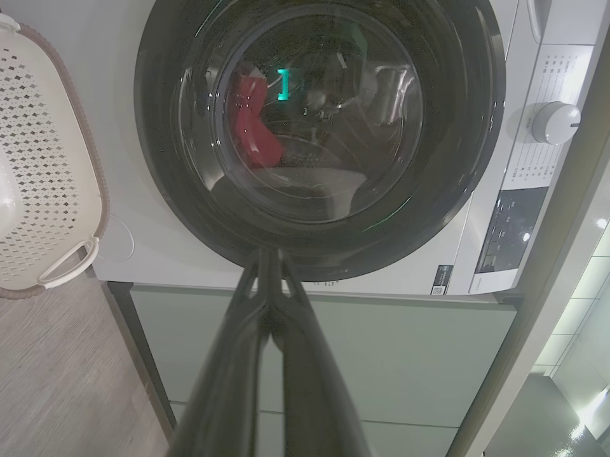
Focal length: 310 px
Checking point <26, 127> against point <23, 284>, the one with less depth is point <23, 284>.
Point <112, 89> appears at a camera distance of 0.469 m.
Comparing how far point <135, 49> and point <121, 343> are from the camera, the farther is point <121, 343>.
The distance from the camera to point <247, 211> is 0.535 m.
